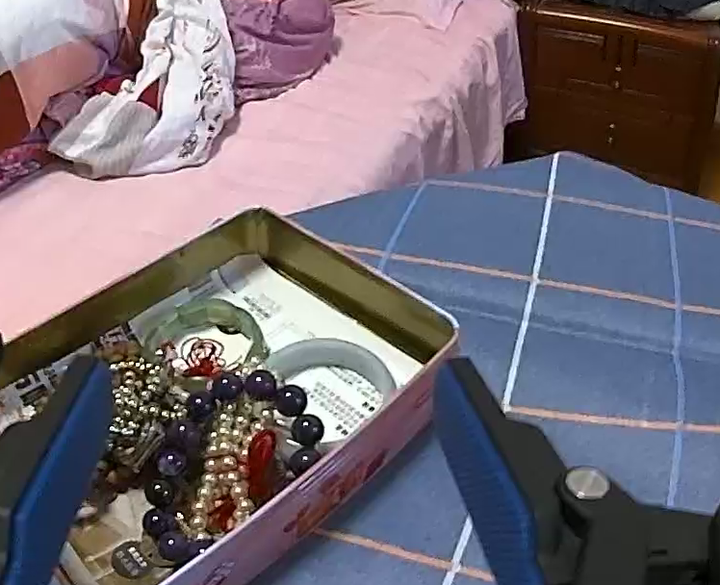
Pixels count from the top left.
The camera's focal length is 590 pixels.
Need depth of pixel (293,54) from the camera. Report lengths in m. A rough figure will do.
0.97 m
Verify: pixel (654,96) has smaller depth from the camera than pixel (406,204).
no
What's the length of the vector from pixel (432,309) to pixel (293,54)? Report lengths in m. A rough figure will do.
0.83 m
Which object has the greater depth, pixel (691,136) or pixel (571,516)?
pixel (691,136)
